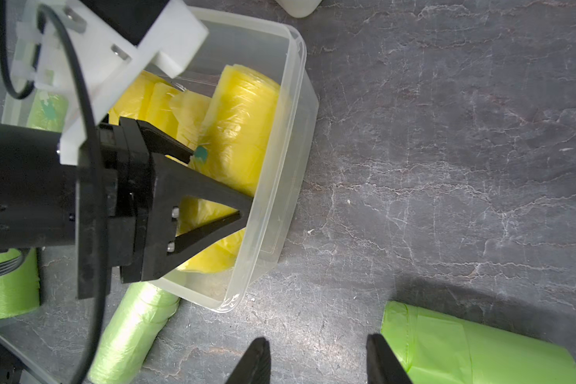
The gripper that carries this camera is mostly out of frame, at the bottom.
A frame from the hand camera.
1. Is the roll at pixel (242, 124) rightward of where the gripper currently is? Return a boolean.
False
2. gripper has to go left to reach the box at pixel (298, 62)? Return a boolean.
True
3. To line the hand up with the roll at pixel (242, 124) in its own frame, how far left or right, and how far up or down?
5.5 cm to the left and 5.4 cm up.
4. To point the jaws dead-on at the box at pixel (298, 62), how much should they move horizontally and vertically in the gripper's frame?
1.3 cm to the left and 9.1 cm up.
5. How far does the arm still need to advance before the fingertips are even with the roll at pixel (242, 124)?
13.4 cm.
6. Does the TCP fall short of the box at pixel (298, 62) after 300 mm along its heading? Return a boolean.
False
